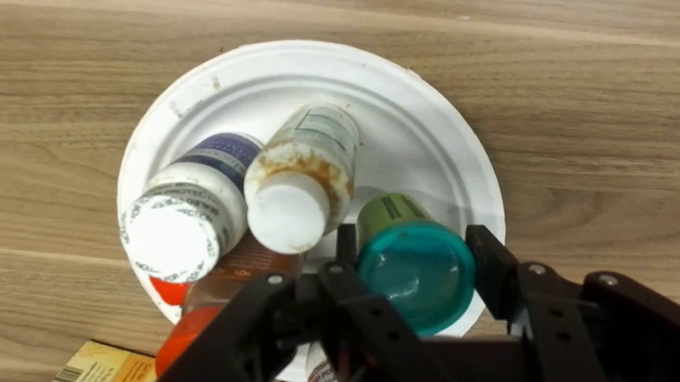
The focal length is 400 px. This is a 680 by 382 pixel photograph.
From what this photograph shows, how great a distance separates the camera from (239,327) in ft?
0.316

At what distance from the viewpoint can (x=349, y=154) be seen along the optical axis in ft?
0.557

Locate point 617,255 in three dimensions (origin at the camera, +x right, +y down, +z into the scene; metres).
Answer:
(0.162, 0.038, 0.231)

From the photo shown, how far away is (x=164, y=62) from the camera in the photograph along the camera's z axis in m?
0.211

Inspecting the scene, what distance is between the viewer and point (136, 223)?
0.151 m

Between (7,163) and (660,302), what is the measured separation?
323mm

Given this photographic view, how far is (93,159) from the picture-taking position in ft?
0.776

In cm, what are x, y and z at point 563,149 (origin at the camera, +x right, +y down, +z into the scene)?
(11.8, -2.2, 21.0)

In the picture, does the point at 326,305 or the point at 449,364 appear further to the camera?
the point at 326,305

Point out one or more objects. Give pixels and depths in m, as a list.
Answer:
- plate (311, 51): 0.185 m
- teal lid (416, 278): 0.155 m

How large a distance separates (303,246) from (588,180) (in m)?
0.168

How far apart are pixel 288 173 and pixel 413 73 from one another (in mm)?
86

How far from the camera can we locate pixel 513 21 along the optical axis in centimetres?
18.9

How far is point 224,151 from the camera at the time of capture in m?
0.189

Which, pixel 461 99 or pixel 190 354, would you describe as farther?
pixel 461 99

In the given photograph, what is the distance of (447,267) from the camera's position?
0.506 feet

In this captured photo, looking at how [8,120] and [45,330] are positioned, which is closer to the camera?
[8,120]

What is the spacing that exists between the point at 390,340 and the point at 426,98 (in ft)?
0.432
